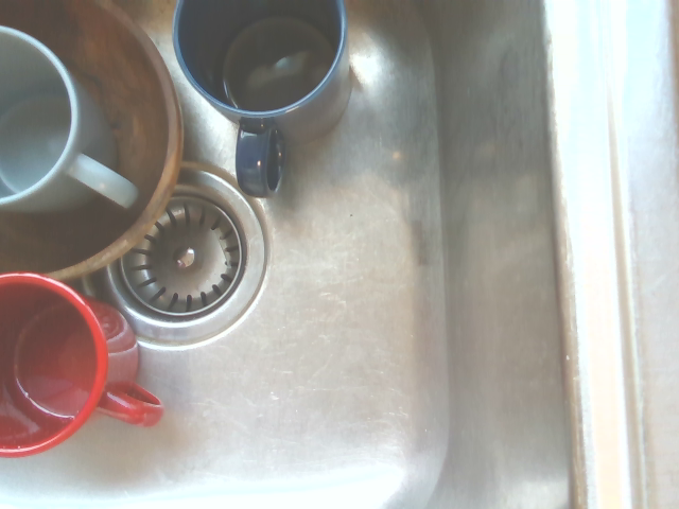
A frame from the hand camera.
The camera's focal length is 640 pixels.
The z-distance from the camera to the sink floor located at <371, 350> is 0.386 m.
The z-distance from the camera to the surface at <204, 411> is 0.385 m.
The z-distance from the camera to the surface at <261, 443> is 0.383 m.
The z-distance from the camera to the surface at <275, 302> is 0.388 m.
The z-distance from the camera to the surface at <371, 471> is 0.381 m.
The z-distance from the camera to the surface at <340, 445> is 0.383 m.
